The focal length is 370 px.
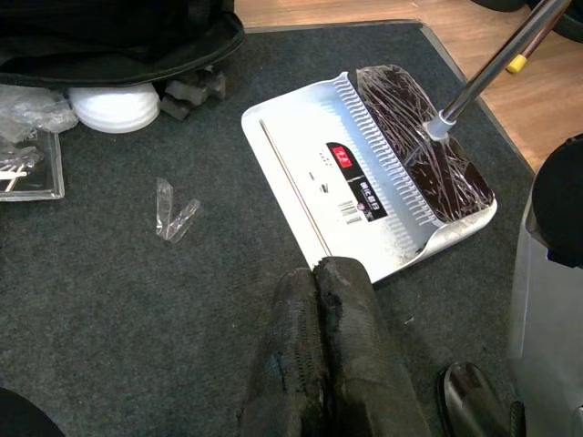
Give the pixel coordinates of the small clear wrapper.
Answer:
(165,210)

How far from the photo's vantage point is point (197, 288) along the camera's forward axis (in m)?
0.346

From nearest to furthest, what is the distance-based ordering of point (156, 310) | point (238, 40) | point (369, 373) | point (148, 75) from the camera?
point (369, 373), point (156, 310), point (148, 75), point (238, 40)

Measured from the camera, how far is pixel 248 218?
39.0 cm

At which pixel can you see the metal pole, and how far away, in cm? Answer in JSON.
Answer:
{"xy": [492, 68], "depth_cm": 34.9}

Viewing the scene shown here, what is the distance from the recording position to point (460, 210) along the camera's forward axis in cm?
38.5

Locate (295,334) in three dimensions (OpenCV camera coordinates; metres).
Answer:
(0.000, 0.022, 0.069)

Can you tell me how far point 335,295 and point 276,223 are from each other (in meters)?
0.321

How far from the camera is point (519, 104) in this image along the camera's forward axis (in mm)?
623

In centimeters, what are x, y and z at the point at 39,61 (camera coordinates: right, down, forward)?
(-23.3, -14.4, 33.7)

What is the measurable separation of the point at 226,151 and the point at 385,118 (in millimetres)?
183

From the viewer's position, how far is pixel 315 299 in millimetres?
81

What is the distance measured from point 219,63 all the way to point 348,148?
0.202m

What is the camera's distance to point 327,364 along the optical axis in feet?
0.216

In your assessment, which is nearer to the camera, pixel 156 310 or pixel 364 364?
pixel 364 364

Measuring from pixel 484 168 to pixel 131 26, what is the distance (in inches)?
18.43

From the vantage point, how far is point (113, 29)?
0.348m

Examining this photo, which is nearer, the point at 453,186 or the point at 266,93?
the point at 453,186

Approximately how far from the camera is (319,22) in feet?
1.916
